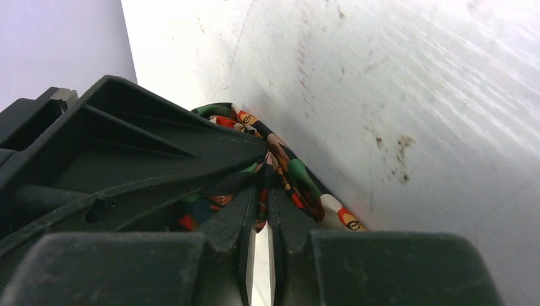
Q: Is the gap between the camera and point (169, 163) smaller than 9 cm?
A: Nope.
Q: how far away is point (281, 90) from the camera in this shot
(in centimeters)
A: 12.5
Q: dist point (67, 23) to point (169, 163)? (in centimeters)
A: 54.8
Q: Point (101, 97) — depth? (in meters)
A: 0.118
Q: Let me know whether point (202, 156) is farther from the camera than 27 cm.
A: Nope.
